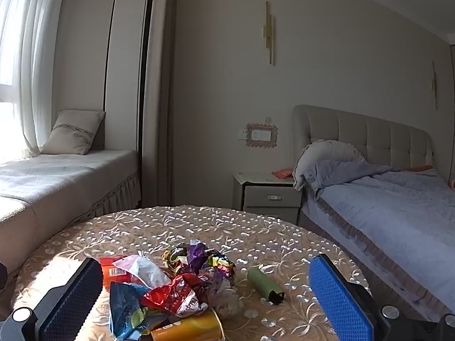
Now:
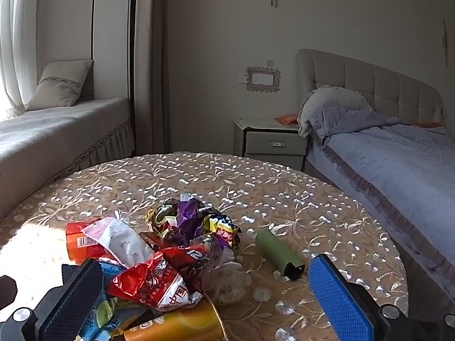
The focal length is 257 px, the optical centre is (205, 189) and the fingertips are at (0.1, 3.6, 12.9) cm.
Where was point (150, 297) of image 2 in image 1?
[172, 306]
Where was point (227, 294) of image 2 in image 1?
[225, 308]
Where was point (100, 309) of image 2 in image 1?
[135, 315]
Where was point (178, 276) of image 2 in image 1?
[192, 291]
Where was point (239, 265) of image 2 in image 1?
[234, 291]
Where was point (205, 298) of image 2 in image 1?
[210, 308]
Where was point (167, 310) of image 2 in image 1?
[183, 316]
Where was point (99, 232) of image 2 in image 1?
[128, 265]
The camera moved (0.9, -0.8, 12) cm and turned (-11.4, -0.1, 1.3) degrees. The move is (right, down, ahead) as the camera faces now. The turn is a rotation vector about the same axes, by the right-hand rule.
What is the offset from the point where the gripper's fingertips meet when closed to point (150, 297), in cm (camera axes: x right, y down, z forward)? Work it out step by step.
Same point in image 1: (172, 306)
Lens distortion: too large to triangulate
Estimated depth: about 21.2 cm
Right of the camera: about -4.9 cm
Down from the camera: about 9.6 cm
Offset = (right, down, depth) - fingertips = (-4.9, 9.6, 21.2) - (0.1, 3.6, 12.9) = (-5.0, 6.0, 8.3) cm
Would closing now pinch that exact spot? no
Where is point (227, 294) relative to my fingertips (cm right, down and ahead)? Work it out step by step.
Same point in image 1: (225, 308)
Lens distortion: too large to triangulate
Estimated depth: about 25.6 cm
Right of the camera: about 2.4 cm
Down from the camera: about 11.1 cm
Offset = (right, down, depth) - fingertips = (2.4, 11.1, 25.6) - (0.1, 3.6, 12.9) = (2.3, 7.5, 12.7) cm
Would closing now pinch that exact spot? no
